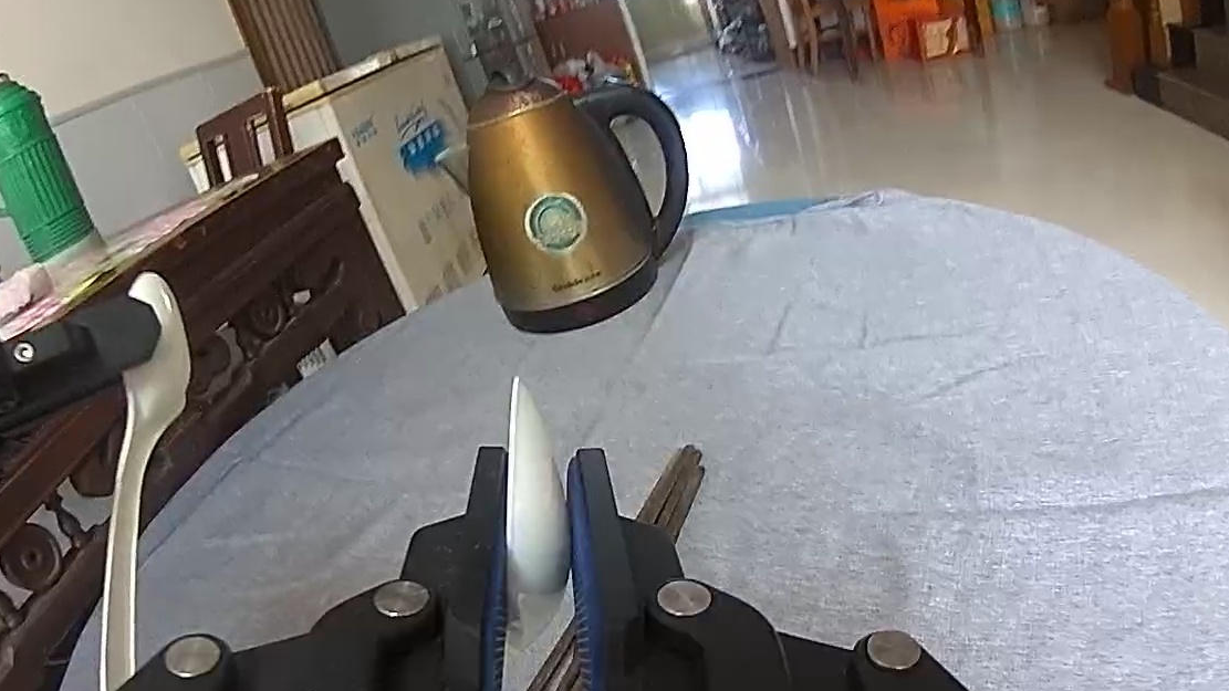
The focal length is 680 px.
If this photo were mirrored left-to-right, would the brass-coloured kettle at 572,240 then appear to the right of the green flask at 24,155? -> No.
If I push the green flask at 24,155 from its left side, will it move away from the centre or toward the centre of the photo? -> Toward the centre.
